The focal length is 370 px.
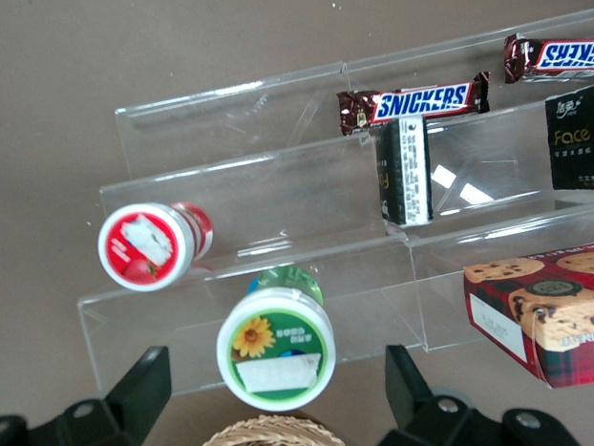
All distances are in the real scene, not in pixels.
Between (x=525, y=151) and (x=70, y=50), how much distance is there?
46.8cm

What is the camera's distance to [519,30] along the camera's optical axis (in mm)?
376

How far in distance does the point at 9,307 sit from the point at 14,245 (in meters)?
0.068

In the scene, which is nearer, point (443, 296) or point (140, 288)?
point (140, 288)

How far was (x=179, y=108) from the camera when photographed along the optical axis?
0.387m

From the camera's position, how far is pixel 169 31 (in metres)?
0.381

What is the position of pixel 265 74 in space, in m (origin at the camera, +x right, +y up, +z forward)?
(-0.032, 0.155, 0.384)

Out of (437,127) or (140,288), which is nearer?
(140,288)

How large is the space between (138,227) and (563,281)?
24.0 centimetres

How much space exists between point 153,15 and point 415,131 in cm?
30.6

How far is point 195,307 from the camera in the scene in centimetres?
25.8

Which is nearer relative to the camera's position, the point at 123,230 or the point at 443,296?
the point at 123,230

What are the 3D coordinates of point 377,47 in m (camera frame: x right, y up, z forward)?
(0.084, 0.183, 0.380)

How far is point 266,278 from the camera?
0.746 ft

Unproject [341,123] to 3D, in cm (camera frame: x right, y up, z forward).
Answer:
(4.4, 9.8, 36.2)

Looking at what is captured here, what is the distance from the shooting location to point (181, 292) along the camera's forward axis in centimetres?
25.4

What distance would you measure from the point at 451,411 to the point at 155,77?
15.80 inches

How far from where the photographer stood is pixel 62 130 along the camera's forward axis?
39.0cm

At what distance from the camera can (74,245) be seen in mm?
399

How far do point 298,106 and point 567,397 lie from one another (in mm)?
439

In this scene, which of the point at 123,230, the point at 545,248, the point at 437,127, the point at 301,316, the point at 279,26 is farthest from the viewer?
the point at 279,26

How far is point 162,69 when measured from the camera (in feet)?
1.261

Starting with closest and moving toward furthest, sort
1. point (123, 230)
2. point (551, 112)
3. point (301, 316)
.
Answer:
point (301, 316)
point (123, 230)
point (551, 112)
